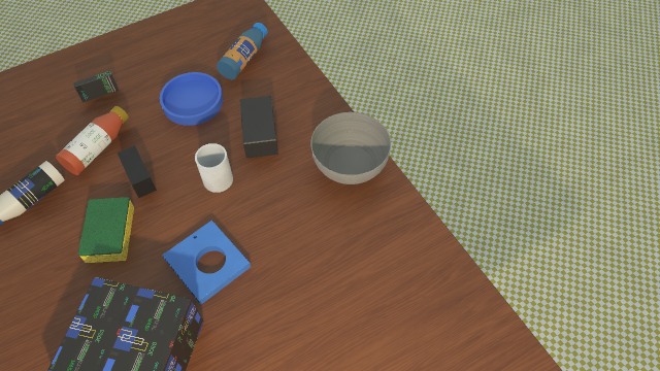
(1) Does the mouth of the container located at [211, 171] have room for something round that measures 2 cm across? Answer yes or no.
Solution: Yes.
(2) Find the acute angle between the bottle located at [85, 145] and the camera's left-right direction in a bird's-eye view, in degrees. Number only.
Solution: 59
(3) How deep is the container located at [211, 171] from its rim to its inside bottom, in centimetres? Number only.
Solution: 6
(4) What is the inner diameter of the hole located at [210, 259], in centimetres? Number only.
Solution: 5
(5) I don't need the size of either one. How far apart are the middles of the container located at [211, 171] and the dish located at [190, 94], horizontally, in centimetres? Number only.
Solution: 18
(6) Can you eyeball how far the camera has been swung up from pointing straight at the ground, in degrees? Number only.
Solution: 34
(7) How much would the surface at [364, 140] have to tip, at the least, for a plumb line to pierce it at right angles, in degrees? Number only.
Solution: 47
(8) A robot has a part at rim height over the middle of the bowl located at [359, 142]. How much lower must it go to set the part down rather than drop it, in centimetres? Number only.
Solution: 6
